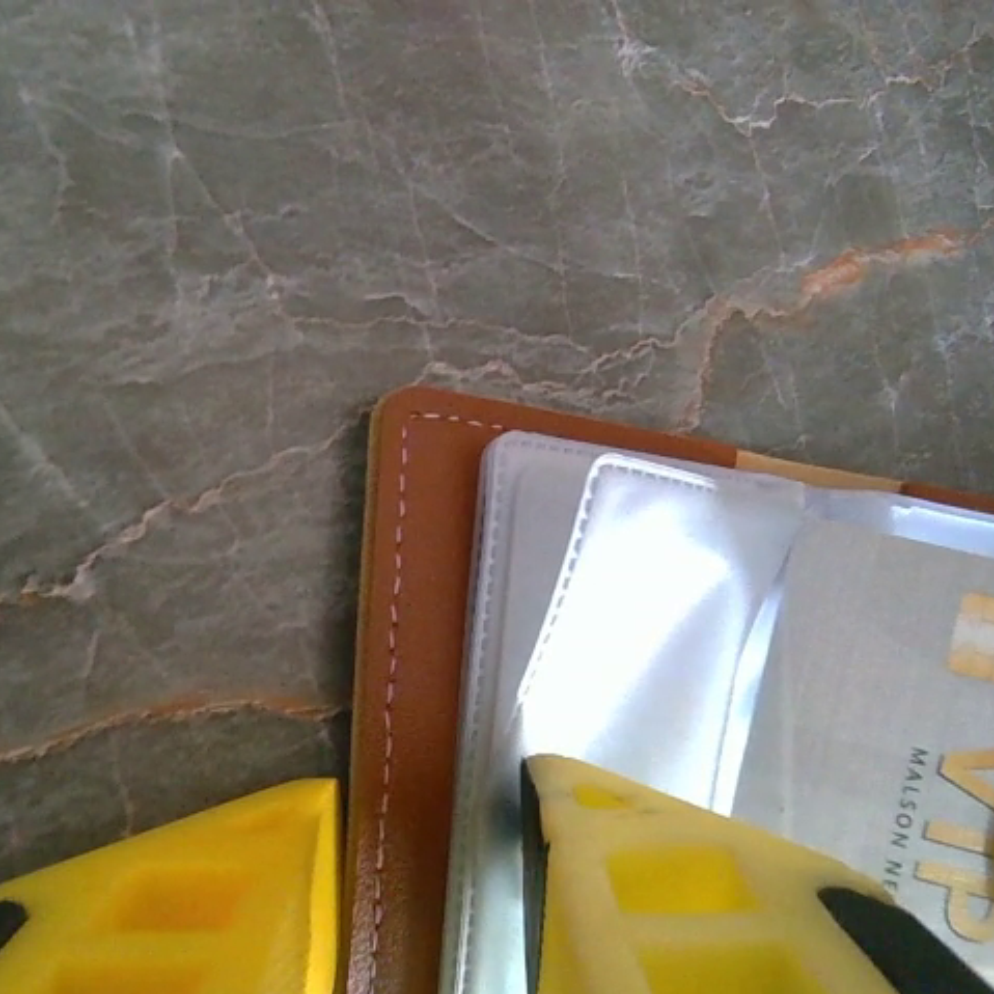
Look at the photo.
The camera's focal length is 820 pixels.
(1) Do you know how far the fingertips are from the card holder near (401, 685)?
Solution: 1.4 cm
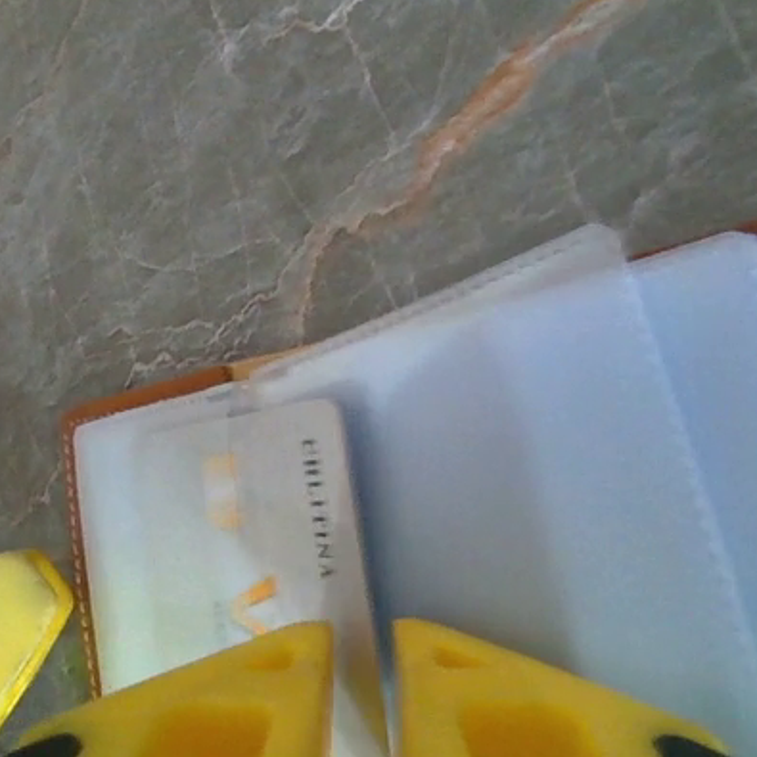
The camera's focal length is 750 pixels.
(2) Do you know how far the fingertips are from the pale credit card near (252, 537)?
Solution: 2.8 cm
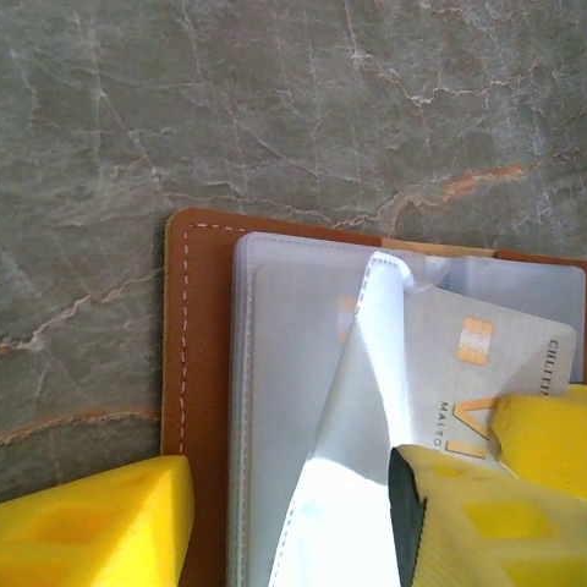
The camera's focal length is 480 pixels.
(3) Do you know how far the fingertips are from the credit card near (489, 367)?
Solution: 5.9 cm
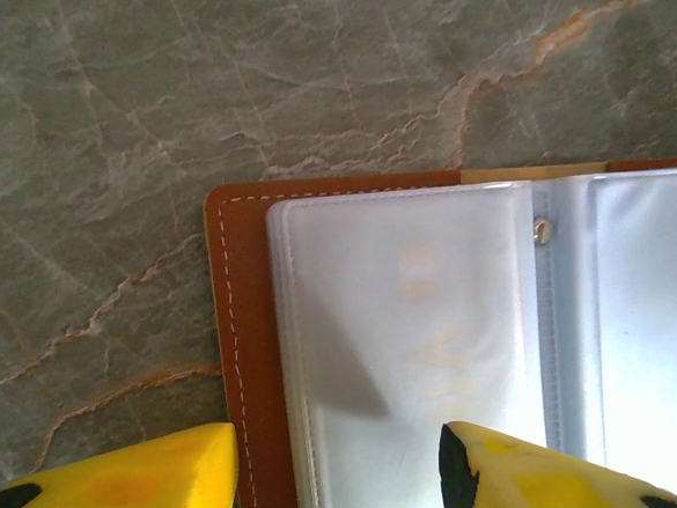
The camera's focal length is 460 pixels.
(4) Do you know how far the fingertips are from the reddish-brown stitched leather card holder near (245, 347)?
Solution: 2.7 cm
